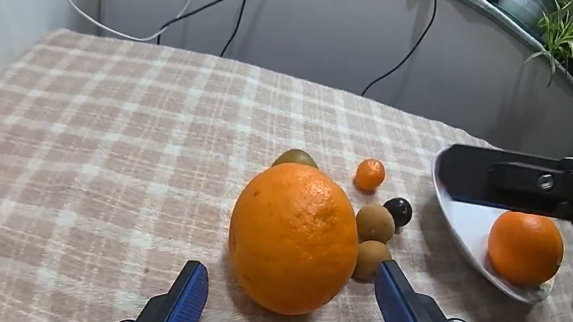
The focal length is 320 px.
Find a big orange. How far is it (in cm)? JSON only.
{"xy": [293, 238], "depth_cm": 12.3}
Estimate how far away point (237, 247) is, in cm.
13.8
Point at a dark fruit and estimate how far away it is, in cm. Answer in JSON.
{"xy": [398, 212], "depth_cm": 22.6}
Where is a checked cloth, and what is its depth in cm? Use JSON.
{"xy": [93, 161], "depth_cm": 18.2}
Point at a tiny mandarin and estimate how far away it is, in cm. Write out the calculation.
Location: (370, 175)
Opposite edges: (364, 193), (375, 159)
Span in the image = sqrt((375 - 364)^2 + (193 - 159)^2) = 36 px
Real span ≈ 3.0 cm
Distance from the camera = focal length * real span / span in the image = 320 * 3.0 / 36 = 26.7 cm
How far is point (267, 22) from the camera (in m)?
0.443
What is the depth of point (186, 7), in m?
0.411
